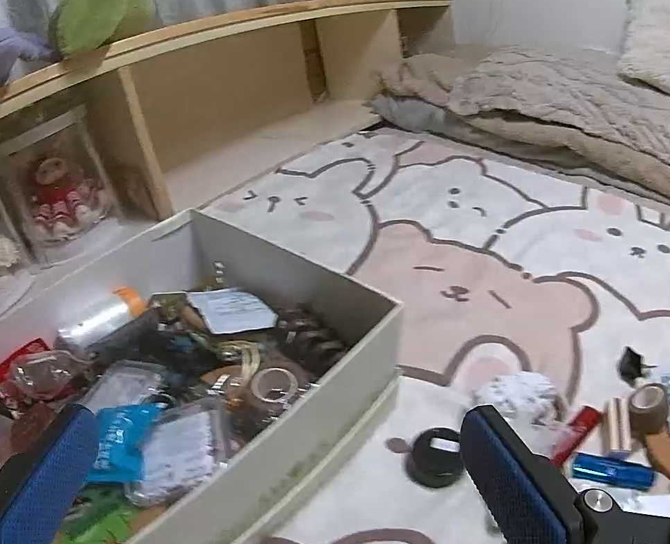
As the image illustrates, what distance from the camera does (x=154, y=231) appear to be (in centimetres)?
40.8

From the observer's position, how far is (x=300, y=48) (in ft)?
3.413

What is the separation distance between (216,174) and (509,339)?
580 millimetres

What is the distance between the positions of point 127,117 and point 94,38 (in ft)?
0.447

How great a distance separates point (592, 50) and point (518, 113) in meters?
0.495

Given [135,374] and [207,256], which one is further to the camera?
[207,256]

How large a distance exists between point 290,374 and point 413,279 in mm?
265

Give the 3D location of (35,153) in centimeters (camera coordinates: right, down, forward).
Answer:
(-46.3, -19.4, 53.5)

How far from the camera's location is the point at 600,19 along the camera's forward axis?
0.845 meters

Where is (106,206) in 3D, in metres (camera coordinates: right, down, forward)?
(-0.361, -0.108, 0.611)

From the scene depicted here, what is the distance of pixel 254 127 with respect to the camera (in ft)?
3.284

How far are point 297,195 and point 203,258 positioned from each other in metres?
0.258

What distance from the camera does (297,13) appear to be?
0.680 m

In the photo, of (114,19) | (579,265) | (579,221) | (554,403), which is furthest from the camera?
(579,221)

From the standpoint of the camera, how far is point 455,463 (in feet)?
0.979

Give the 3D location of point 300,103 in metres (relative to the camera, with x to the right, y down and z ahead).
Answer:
(-0.085, -0.458, 1.105)

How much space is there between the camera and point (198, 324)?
1.129 ft

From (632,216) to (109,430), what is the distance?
2.486ft

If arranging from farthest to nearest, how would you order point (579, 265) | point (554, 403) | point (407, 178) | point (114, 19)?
point (407, 178)
point (579, 265)
point (114, 19)
point (554, 403)

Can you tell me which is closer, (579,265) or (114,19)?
(114,19)

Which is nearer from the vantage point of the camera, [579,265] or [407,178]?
[579,265]

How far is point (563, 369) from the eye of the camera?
0.383m

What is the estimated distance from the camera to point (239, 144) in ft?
2.976
